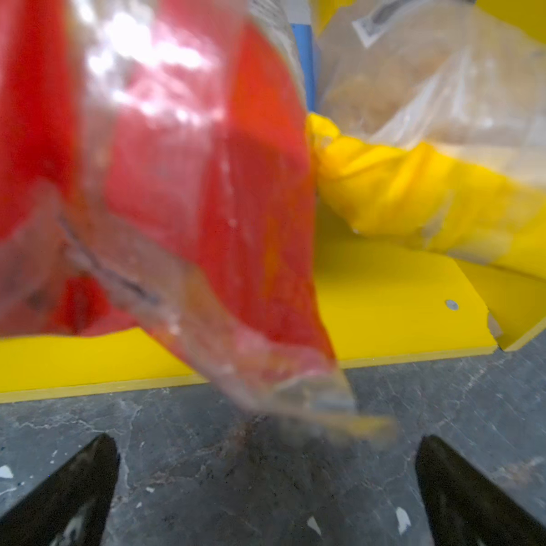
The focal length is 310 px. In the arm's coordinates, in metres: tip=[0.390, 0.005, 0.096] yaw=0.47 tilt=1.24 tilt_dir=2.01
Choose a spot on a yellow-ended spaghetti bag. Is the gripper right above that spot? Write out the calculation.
Yellow-ended spaghetti bag: pixel (486, 156)
Spot straight below the gripper: (266, 447)
Offset right in the picture ≈ 0.034 m
Offset up in the picture ≈ 0.025 m
Picture right, in the arm's axes = (cos(yaw), sin(yaw)) = (cos(0.47), sin(0.47)) = (0.892, 0.453)
Picture up, in the arm's axes = (-sin(yaw), cos(yaw)) = (-0.453, 0.892)
Move = offset right * picture right + offset up * picture up = 0.034 * (0.892, 0.453) + 0.025 * (-0.453, 0.892) = (0.019, 0.038) m
Goal = tip + move = (0.390, 0.005) + (0.019, 0.038) = (0.409, 0.043) m
Distance to move = sqrt(0.019^2 + 0.038^2) = 0.042 m
Lined up (within 0.02 m)? 0.042 >= 0.02, so no
